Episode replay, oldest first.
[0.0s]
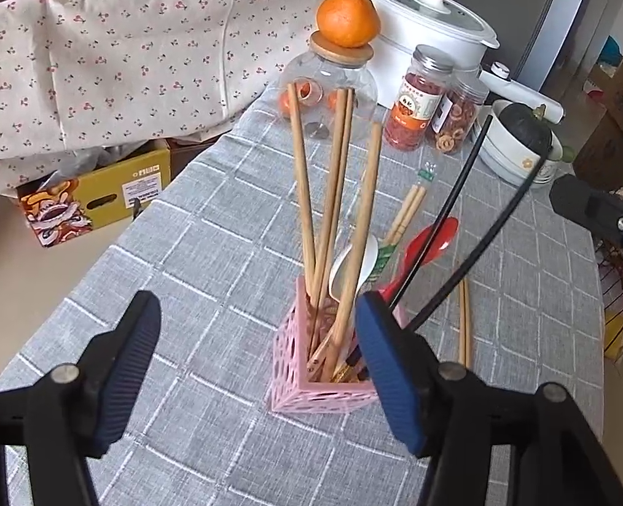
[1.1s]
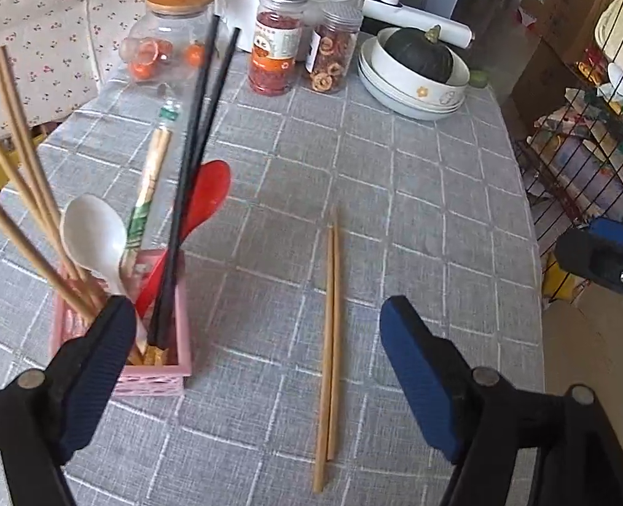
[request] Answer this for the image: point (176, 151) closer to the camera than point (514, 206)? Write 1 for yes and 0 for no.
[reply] 1
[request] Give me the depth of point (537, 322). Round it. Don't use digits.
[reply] Thirty-seven centimetres
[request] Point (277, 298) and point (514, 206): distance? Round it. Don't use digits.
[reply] Thirty-five centimetres
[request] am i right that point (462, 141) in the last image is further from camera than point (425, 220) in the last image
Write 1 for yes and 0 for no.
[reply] 1
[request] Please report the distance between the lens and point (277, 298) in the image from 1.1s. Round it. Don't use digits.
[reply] Thirty-two centimetres
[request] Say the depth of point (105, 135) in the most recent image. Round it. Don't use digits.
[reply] Thirty-six centimetres
